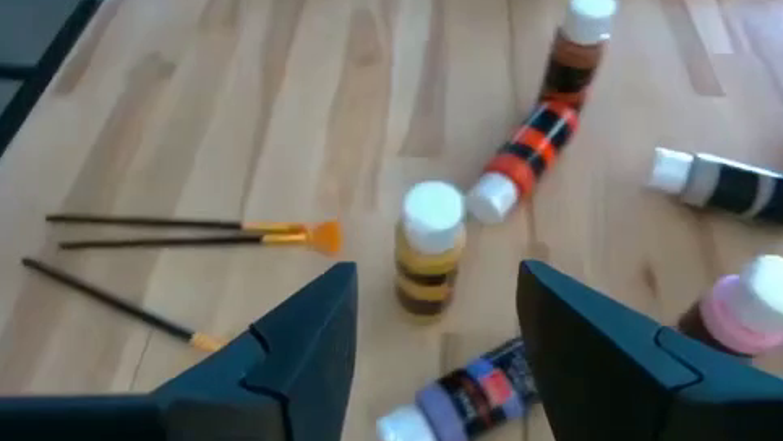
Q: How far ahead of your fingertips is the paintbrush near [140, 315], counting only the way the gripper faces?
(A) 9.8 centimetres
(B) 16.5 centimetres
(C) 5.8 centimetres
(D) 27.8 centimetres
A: (B)
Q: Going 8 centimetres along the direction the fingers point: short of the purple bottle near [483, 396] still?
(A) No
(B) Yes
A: (B)
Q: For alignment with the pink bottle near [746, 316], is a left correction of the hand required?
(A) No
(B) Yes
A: (A)
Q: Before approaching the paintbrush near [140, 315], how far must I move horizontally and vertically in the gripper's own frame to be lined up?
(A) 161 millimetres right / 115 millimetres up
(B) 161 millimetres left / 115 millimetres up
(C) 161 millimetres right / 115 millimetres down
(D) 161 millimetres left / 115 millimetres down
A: (D)
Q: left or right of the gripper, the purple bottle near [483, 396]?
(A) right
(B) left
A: (A)
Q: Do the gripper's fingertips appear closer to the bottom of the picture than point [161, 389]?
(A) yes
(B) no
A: (B)
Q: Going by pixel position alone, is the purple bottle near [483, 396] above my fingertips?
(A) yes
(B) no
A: (B)
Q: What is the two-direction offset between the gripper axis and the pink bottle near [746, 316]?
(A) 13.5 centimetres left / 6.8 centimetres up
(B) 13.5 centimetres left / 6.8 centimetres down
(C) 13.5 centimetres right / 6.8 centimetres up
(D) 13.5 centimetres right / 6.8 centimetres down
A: (D)
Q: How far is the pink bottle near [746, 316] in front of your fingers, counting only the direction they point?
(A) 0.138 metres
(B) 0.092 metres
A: (B)
